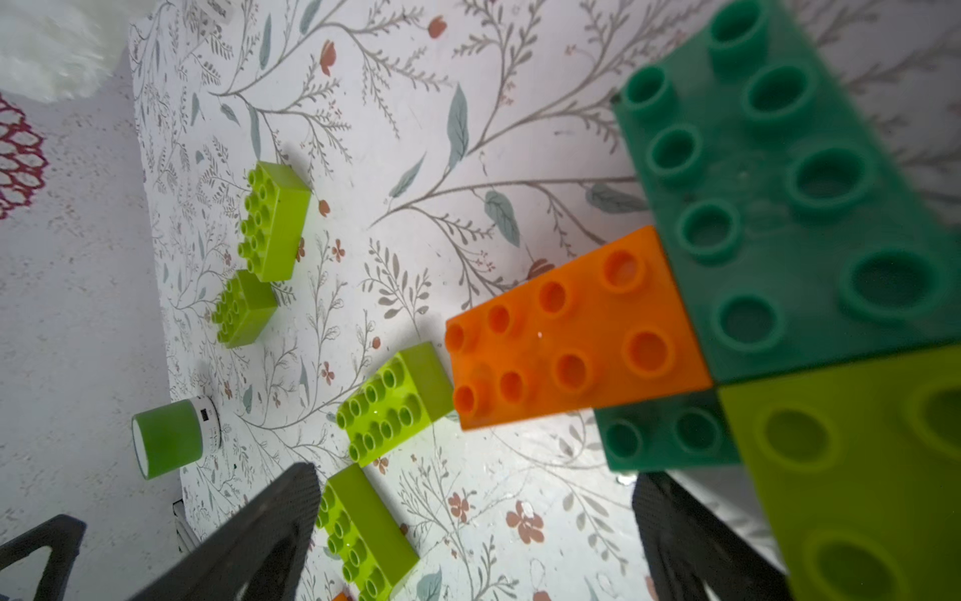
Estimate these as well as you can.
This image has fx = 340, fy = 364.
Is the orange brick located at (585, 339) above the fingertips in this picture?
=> yes
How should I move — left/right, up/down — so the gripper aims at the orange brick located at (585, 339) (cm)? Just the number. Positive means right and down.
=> [2.3, -4.7]
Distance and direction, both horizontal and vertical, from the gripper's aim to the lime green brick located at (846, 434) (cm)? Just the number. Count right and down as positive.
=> [4.9, -5.2]
